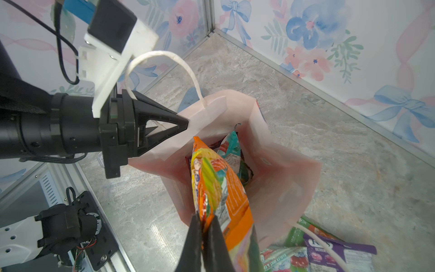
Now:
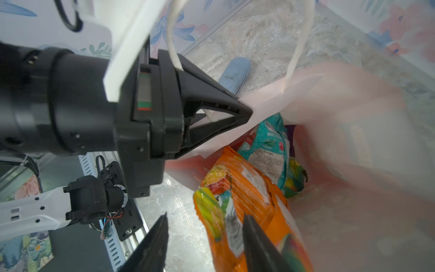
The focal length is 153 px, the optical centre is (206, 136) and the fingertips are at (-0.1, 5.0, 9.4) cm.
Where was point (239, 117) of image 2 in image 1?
[179, 125]
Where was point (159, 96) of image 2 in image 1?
[122, 112]
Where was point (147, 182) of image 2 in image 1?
[118, 162]
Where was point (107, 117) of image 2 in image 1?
[93, 128]
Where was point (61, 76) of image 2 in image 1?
[66, 108]
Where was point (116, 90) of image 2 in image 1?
[98, 112]
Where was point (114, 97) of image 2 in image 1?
[97, 115]
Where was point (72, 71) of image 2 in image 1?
[72, 104]
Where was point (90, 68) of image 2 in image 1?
[82, 102]
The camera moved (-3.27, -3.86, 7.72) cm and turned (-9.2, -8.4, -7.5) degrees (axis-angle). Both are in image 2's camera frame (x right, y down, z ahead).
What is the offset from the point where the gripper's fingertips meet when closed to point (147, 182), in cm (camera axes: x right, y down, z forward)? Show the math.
Same point in image 1: (118, 162)
Lens distortion: small
Corrected for the turn = (118, 162) rotated by (9.2, 8.4, 7.5) degrees = (145, 127)
Disparity in y = 127 − 182 = -55 px
Pixels from centre = 127 − 136 = -9 px
Depth = (focal length × move down − pixels from centre × move ahead) / disparity = (153 × (-3.86) − (-9) × 7.72) / (-55) = (-590.58 − (-69.48)) / (-55) = -521.1 / (-55) = 9.5 cm
Right of the camera ≈ -3.7 cm
Down from the camera ≈ 2.7 cm
Offset = (right, down, depth) − fingertips = (-3.7, 2.7, 9.5) − (-0.1, 5.0, 9.4) = (-3.6, -2.3, 0.1) cm
Between the fingers? no
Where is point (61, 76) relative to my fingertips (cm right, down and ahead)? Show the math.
Same point in image 1: (66, 108)
Lens distortion: small
Corrected for the turn = (66, 108) rotated by (9.2, 8.4, 7.5) degrees = (103, 70)
Disparity in x = 103 − 61 = 42 px
Pixels from centre = 103 − 206 = -103 px
Depth = (focal length × move right − pixels from centre × move ahead) / disparity = (153 × (-3.27) − (-103) × 7.72) / 42 = (-500.31 − (-795.16)) / 42 = 294.85 / 42 = 7.0 cm
Right of the camera ≈ -6.6 cm
Down from the camera ≈ -2.6 cm
Offset = (right, down, depth) − fingertips = (-6.6, -2.6, 7.0) − (-0.1, 5.0, 9.4) = (-6.5, -7.6, -2.4) cm
Between the fingers? no
